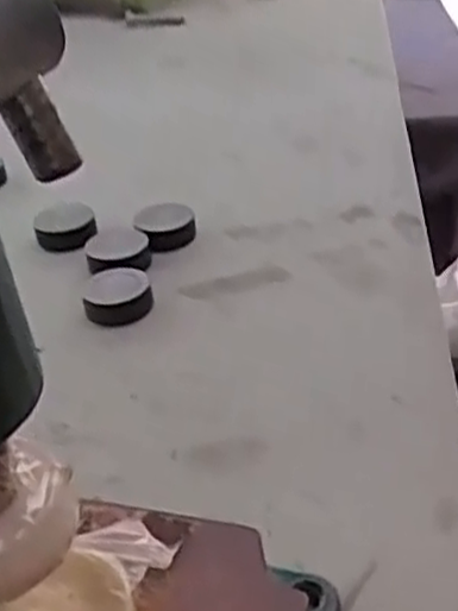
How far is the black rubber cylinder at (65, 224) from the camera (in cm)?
47.2
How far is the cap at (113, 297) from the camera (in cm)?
42.2
